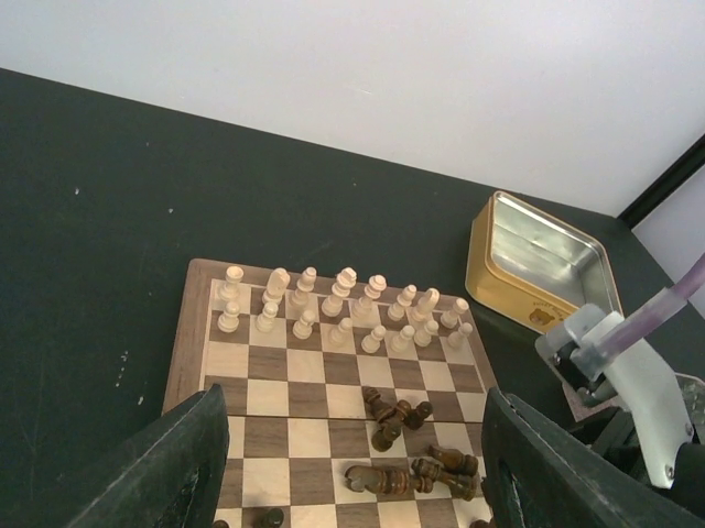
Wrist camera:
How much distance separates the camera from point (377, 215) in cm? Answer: About 56.5 centimetres
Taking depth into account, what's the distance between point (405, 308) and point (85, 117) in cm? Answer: About 42.0 centimetres
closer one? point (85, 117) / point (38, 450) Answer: Point (38, 450)
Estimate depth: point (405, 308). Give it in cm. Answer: About 43.3 centimetres
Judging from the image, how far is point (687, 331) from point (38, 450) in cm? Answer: About 81.8 centimetres
